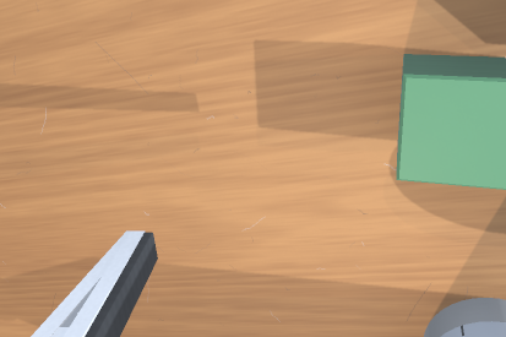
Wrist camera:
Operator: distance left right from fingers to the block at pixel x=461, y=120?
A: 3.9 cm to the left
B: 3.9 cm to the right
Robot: B
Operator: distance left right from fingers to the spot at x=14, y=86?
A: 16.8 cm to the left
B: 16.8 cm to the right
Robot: A
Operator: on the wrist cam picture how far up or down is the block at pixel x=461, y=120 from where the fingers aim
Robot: 1.3 cm up
